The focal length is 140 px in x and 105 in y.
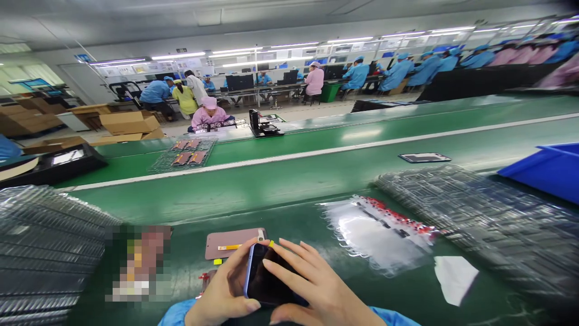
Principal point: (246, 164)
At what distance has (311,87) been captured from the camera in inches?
139.03

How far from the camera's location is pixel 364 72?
11.002ft

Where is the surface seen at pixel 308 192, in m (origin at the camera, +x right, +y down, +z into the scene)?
(0.222, 0.134, 0.508)

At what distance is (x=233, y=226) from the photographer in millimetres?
418

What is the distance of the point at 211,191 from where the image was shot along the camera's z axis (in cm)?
57.2

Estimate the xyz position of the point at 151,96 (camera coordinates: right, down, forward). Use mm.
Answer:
(-2168, -2060, 3252)

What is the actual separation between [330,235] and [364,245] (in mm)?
76

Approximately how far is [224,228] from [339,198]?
39.2 cm

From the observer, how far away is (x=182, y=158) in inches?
31.81

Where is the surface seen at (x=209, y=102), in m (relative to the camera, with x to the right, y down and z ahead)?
(-0.414, -0.915, 1.582)

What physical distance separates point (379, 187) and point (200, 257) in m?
0.629

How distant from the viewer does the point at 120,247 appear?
0.355 metres

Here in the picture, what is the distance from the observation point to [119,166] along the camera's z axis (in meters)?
0.855

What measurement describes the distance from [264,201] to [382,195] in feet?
1.306

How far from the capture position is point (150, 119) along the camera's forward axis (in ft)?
6.286

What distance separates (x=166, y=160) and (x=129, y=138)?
1.501 metres

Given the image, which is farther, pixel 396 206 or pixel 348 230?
pixel 396 206

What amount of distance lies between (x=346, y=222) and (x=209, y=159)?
671mm

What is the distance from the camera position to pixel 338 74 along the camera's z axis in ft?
12.098
